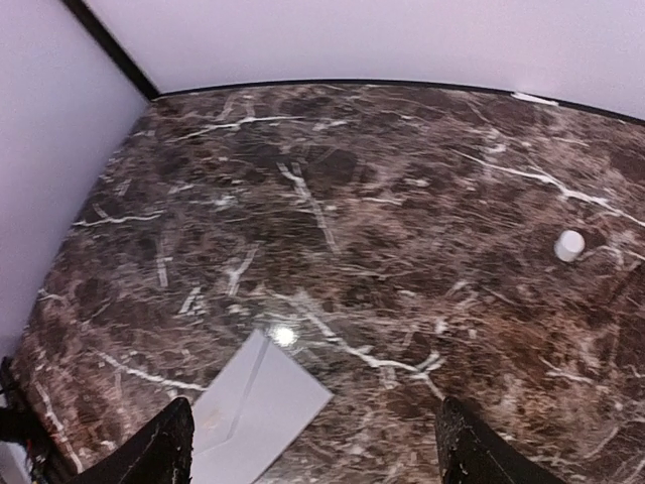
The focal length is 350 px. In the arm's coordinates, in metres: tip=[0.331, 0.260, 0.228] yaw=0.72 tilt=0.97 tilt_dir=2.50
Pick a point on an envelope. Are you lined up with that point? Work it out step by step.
Envelope: at (263, 398)
Going straight down, the gripper lands at: (388, 413)
Gap right in the image: about -0.124 m
Gap up in the image: about 0.017 m
Image right, in the arm's axes = (cos(yaw), sin(yaw)) = (cos(0.72), sin(0.72)) = (0.752, 0.659)
Image up, in the arm's axes = (-sin(yaw), cos(yaw)) = (-0.659, 0.752)
Move = gap right * image right + gap up * image up = -0.124 * (0.752, 0.659) + 0.017 * (-0.659, 0.752) = (-0.104, -0.069) m
Goal = tip + move = (0.331, 0.260) + (-0.104, -0.069) = (0.227, 0.191) m
Distance to move = sqrt((-0.104)^2 + (-0.069)^2) = 0.125 m
Lined up (within 0.02 m)? 0.125 >= 0.02, so no
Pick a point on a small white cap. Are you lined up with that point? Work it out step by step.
Small white cap: at (569, 246)
Going straight down, the gripper lands at: (388, 413)
Gap right in the image: about 0.193 m
Gap up in the image: about 0.126 m
Image right, in the arm's axes = (cos(yaw), sin(yaw)) = (cos(0.72), sin(0.72)) = (0.752, 0.659)
Image up, in the arm's axes = (-sin(yaw), cos(yaw)) = (-0.659, 0.752)
Move = gap right * image right + gap up * image up = 0.193 * (0.752, 0.659) + 0.126 * (-0.659, 0.752) = (0.062, 0.222) m
Goal = tip + move = (0.331, 0.260) + (0.062, 0.222) = (0.393, 0.482) m
Distance to move = sqrt(0.062^2 + 0.222^2) = 0.230 m
Lined up (within 0.02 m)? 0.230 >= 0.02, so no
